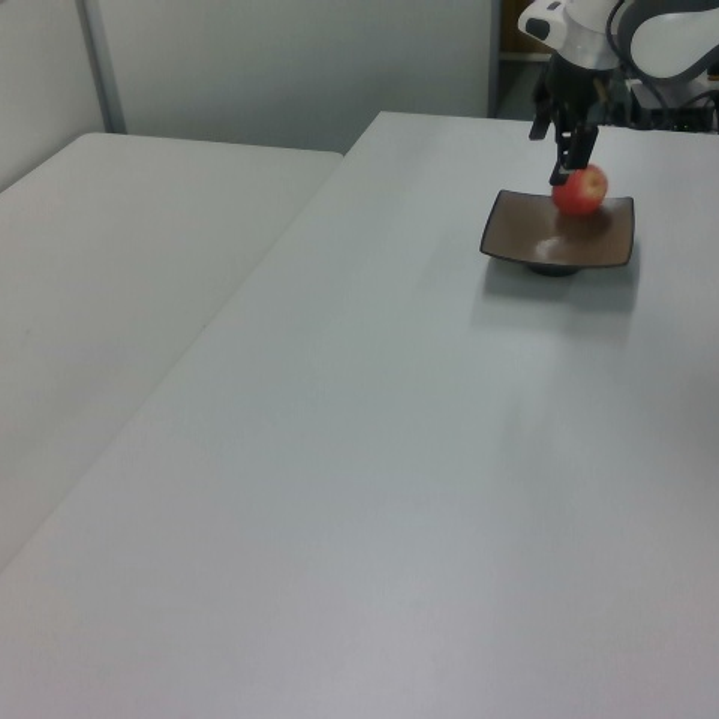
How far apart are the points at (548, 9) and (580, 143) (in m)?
0.162
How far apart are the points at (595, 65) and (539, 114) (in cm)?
16.2
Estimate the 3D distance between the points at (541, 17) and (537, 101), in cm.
16.3
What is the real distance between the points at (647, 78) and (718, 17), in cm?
9.0
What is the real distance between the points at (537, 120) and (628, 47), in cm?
29.0
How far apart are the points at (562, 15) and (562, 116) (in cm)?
13.0
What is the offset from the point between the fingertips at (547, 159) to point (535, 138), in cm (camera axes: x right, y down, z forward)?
-1.1, -3.4, 2.4
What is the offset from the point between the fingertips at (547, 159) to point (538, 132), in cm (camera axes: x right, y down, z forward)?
-0.8, -4.0, 1.6
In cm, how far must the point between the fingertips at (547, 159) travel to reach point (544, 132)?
4.5
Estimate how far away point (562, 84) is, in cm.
110.9
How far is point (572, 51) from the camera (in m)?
1.067
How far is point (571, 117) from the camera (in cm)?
113.5
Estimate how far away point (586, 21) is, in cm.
103.6
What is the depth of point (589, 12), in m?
1.029
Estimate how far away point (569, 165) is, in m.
1.149
